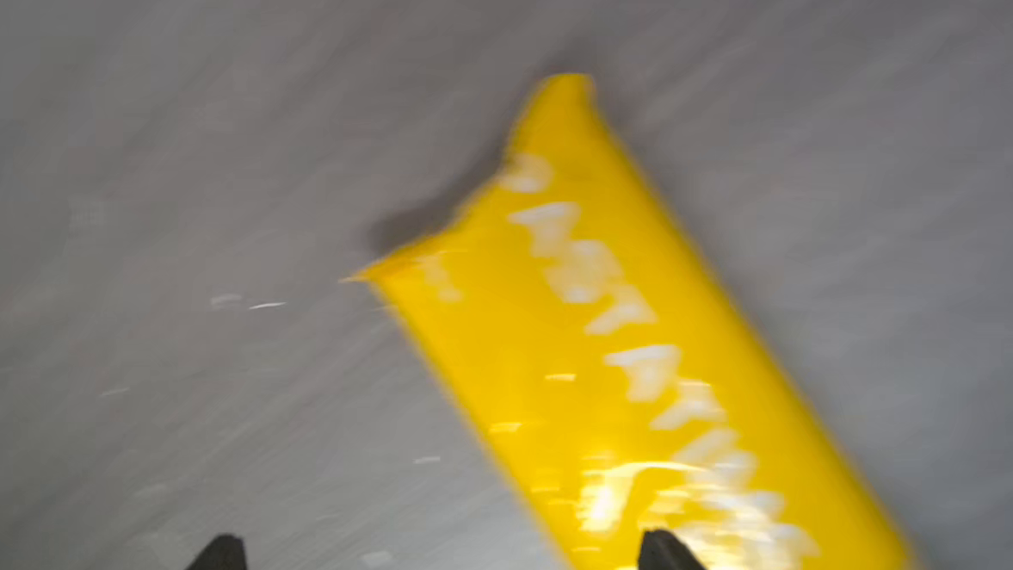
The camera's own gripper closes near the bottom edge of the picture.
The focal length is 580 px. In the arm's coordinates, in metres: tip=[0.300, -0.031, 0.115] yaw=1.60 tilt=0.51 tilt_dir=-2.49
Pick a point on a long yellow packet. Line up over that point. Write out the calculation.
Long yellow packet: pixel (615, 381)
Where the gripper would land: (525, 391)
Error right in the image ≈ 0.026 m
Error up in the image ≈ 0.006 m
Image right, in the arm's axes = (cos(yaw), sin(yaw)) = (cos(1.60), sin(1.60)) = (-0.029, 1.000)
Image up, in the arm's axes = (-sin(yaw), cos(yaw)) = (-1.000, -0.029)
Move = error right * image right + error up * image up = 0.026 * (-0.029, 1.000) + 0.006 * (-1.000, -0.029) = (-0.007, 0.026) m
New position = tip + move = (0.300, -0.031) + (-0.007, 0.026) = (0.293, -0.005) m
Length of the move = sqrt((-0.007)^2 + 0.026^2) = 0.027 m
Lined up before the move (within 0.02 m)? 0.027 >= 0.02, so no
